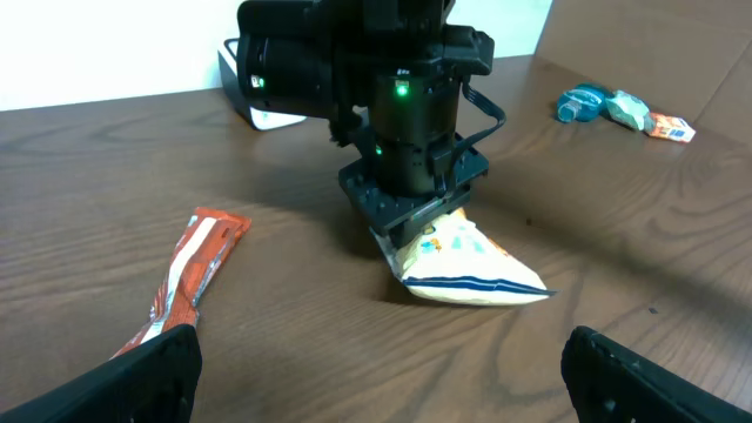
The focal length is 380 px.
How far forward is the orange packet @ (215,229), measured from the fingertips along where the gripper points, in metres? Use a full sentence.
The orange packet @ (215,229) lies ahead of the gripper tips, along the gripper axis, by 0.241 m.
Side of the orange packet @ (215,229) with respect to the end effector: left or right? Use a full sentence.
With the gripper as reference, the orange packet @ (215,229) sits to the left.
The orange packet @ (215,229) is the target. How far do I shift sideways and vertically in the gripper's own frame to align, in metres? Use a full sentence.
In the gripper frame, pointing the fingers straight at the orange packet @ (215,229) calls for a shift of 0.152 m left and 0.099 m down.
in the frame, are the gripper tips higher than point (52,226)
No.
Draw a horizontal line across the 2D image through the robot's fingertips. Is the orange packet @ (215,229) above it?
Yes.
